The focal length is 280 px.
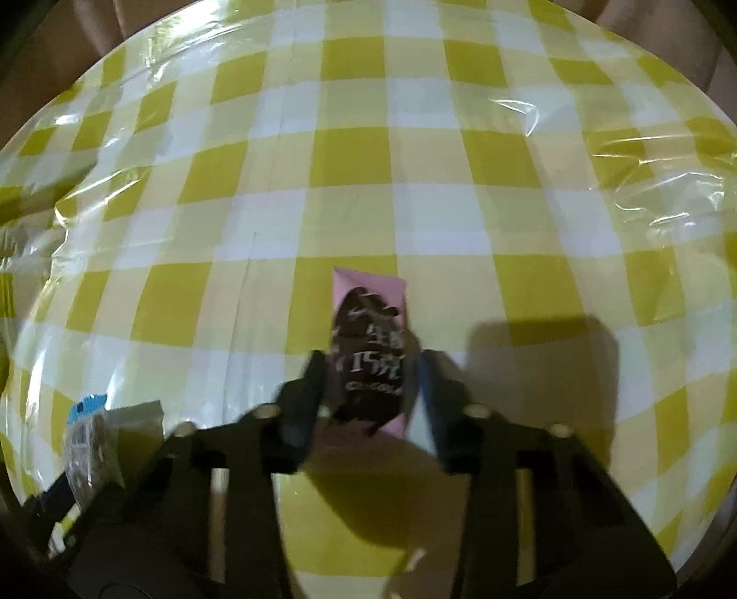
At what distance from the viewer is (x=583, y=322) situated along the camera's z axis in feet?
0.435

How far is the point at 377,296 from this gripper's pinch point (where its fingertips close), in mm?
32

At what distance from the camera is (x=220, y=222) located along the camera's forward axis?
0.168 metres

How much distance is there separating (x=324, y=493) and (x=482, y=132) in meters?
0.253

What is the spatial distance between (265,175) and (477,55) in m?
0.222

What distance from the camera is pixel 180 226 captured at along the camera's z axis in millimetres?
169

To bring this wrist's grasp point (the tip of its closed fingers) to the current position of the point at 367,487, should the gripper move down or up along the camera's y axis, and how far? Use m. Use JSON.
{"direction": "down", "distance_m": 0.049}

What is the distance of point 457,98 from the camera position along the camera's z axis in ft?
0.632

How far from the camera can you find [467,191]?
172 millimetres

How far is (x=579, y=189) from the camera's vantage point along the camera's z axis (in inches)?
6.57

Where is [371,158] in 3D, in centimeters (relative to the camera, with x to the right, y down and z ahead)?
(-0.1, -8.9, 18.3)

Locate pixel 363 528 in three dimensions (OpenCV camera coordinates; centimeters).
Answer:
(-0.4, 10.4, 8.9)

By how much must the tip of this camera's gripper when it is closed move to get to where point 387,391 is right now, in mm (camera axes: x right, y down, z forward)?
(4, 3, -29)

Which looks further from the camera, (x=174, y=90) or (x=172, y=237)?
(x=174, y=90)

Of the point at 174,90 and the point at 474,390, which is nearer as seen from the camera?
the point at 474,390

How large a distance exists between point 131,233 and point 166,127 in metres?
0.121

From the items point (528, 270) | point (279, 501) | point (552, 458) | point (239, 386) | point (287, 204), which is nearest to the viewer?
point (552, 458)

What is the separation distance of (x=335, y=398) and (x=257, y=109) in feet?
0.761

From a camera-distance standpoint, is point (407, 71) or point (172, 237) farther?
point (407, 71)

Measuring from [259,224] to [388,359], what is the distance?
0.119 metres

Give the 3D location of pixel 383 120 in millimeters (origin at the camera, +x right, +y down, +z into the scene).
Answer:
(7, -127, 191)

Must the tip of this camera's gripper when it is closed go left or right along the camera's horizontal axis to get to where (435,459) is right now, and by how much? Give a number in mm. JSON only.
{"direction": "right", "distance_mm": 26}

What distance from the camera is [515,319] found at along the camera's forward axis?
0.136 meters

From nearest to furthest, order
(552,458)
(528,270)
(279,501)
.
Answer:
(552,458) → (279,501) → (528,270)

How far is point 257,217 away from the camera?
16.8 centimetres

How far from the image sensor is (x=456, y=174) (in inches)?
6.98

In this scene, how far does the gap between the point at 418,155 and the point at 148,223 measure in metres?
0.217
